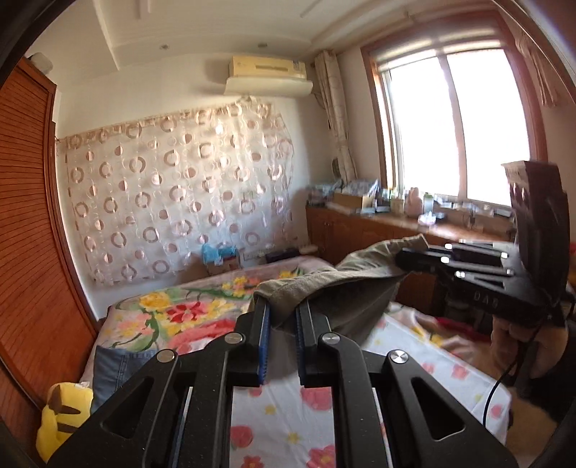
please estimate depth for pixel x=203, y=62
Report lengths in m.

1.47 m

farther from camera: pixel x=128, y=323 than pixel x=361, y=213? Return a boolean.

false

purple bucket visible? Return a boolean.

false

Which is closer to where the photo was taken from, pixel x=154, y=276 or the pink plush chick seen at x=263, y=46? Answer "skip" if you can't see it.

skip

